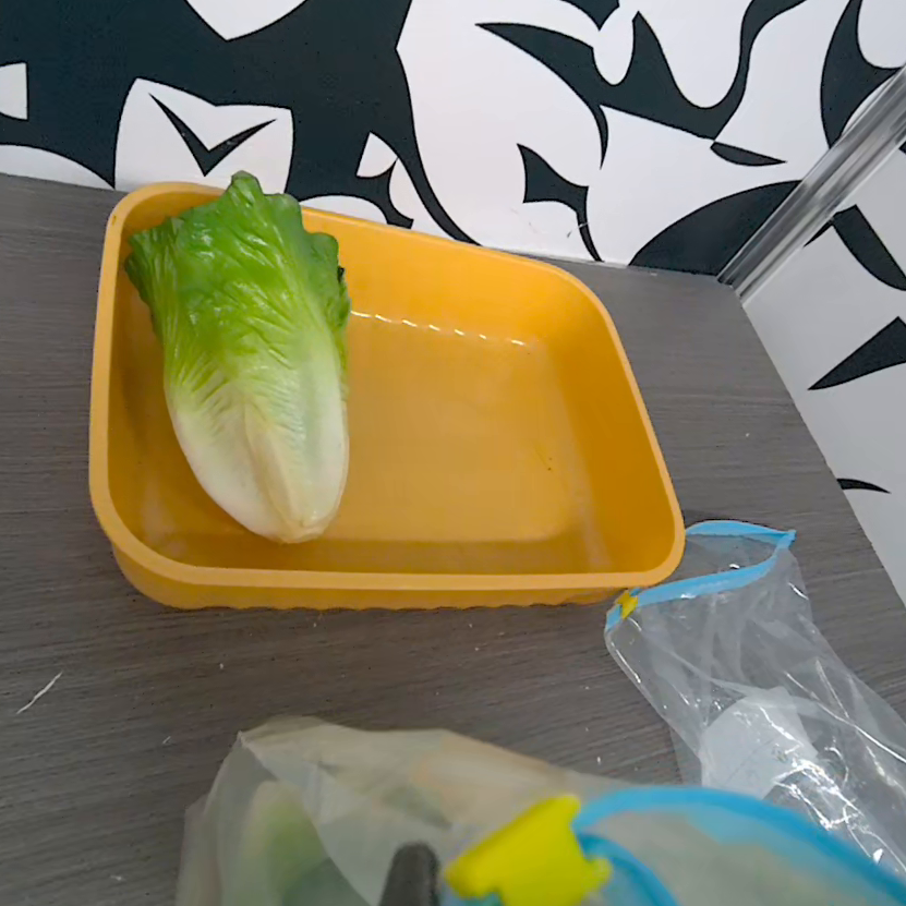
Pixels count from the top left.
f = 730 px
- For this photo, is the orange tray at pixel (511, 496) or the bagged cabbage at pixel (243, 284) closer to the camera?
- the bagged cabbage
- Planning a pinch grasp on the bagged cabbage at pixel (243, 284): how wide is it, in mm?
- approx. 95 mm
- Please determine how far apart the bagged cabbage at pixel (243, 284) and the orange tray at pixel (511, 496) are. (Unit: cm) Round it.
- approx. 23 cm
